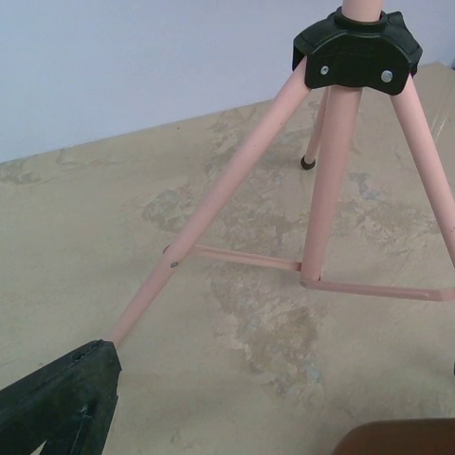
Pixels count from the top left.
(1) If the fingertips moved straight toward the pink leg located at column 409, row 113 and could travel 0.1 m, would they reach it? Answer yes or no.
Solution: No
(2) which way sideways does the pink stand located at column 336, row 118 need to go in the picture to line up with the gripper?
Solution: left
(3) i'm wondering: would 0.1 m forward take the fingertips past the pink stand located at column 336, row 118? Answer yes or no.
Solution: No
